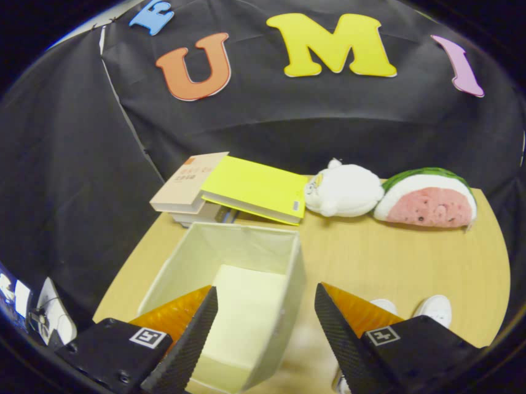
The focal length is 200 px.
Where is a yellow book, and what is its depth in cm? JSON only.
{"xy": [251, 186], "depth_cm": 51.3}
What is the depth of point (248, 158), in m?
0.65
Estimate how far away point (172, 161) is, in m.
0.75
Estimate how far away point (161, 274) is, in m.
0.27
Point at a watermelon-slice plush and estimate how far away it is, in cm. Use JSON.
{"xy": [428, 199], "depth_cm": 31.7}
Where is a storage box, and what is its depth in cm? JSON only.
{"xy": [237, 257], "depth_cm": 39.7}
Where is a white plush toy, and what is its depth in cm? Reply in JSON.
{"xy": [343, 191], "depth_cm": 41.3}
